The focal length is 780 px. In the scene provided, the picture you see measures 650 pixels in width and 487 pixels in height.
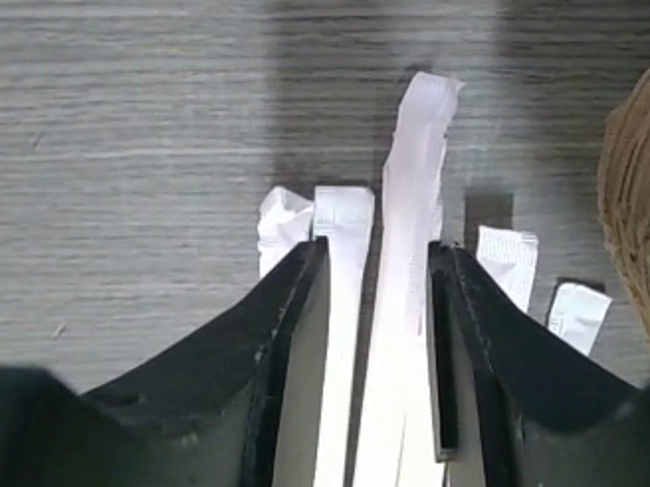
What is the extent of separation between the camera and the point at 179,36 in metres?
0.17

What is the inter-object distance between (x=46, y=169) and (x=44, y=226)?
0.01 m

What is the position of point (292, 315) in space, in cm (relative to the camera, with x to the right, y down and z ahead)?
(-0.4, 1.0, 10.7)

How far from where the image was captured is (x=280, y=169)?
0.611 feet

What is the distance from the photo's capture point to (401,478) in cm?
21.5

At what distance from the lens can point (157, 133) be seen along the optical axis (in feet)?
0.60

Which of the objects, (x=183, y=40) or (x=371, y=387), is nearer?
(x=183, y=40)

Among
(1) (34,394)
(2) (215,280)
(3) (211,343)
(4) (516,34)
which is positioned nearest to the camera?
(1) (34,394)

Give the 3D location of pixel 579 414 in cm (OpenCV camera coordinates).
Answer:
(2.3, 1.5, 6.8)

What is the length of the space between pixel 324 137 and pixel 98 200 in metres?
0.06

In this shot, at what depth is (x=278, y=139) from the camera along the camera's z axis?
18.3 cm

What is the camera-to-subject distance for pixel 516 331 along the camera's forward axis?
0.325ft

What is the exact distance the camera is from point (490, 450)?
0.245ft

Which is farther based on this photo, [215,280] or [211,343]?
[215,280]

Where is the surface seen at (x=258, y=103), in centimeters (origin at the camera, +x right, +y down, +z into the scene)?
(-1.5, -3.2, 17.9)

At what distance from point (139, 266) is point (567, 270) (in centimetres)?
10.8

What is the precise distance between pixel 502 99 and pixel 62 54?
101mm

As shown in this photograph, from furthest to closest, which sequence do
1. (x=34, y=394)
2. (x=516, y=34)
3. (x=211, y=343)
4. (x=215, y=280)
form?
(x=215, y=280)
(x=516, y=34)
(x=211, y=343)
(x=34, y=394)

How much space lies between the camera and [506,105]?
179 millimetres

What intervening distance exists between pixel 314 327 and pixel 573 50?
9.8 cm

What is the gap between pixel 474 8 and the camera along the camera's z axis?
0.17 meters

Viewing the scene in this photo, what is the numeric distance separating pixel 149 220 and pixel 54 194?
0.02m

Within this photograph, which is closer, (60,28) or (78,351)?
(60,28)
